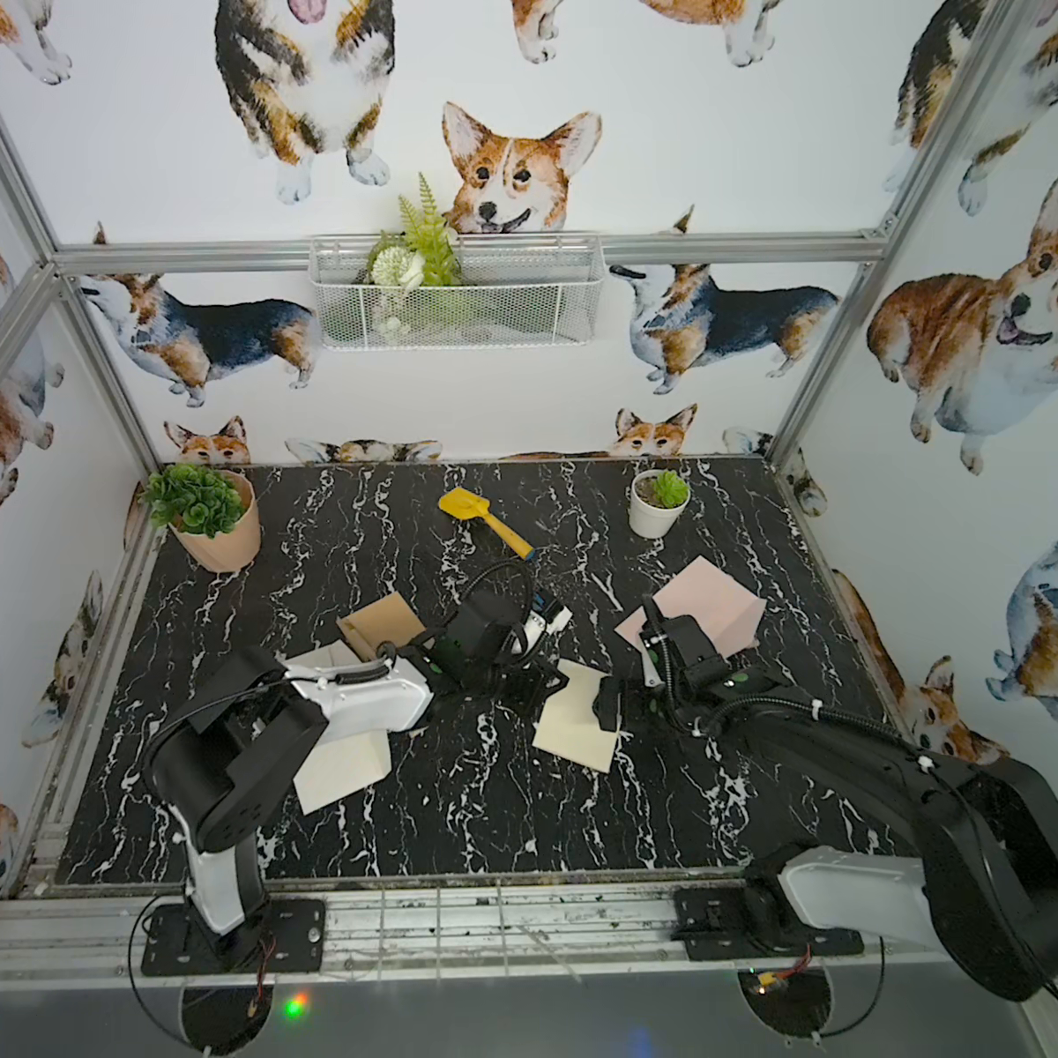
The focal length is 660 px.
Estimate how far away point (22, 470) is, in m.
0.865
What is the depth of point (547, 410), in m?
1.196
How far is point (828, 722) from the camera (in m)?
0.564
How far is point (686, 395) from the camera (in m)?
1.174
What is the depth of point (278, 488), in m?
1.214
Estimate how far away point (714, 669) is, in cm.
70.6
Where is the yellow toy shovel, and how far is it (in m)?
(463, 504), 1.156 m
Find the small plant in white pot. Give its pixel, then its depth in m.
(658, 497), 1.060 m
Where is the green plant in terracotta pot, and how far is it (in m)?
(214, 517), 0.962 m
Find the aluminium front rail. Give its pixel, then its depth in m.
(378, 934), 0.763 m
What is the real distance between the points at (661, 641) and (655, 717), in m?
0.123
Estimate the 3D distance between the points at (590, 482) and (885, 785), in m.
0.777
